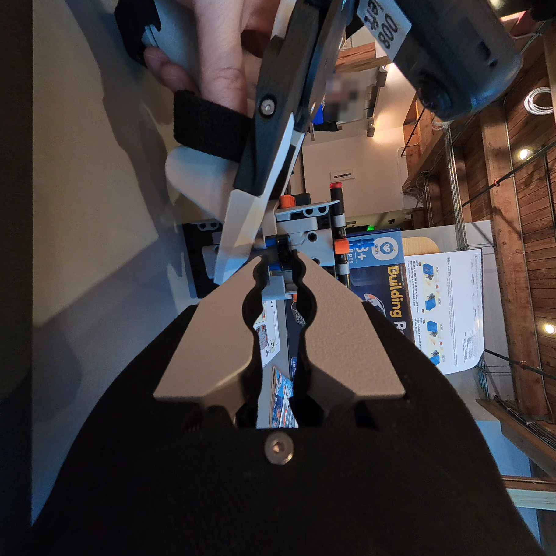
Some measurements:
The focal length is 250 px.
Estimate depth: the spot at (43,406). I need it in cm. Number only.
8.9
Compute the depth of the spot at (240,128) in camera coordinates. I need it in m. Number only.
0.114
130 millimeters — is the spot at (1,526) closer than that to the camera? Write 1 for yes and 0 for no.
1
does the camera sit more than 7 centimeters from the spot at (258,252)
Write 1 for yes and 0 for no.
1
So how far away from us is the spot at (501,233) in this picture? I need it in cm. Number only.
353.3
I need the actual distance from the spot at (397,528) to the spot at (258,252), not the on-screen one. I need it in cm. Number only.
13.3
